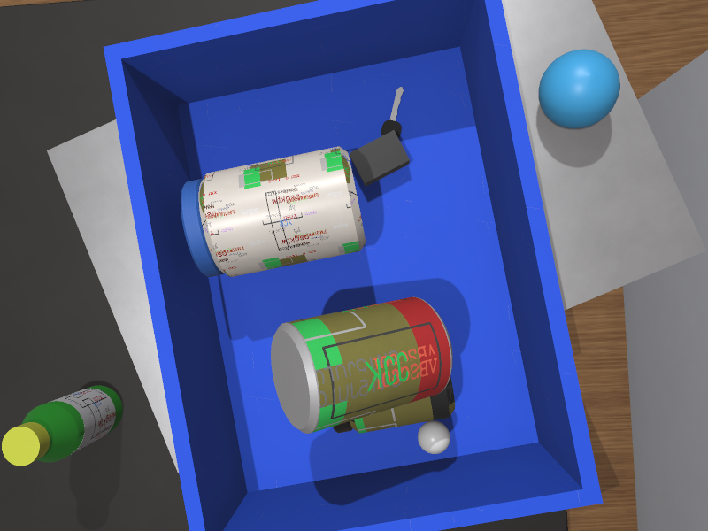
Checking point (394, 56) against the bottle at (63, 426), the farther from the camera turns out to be point (394, 56).
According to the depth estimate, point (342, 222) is 0.44 m from the camera.
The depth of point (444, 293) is 0.53 m.
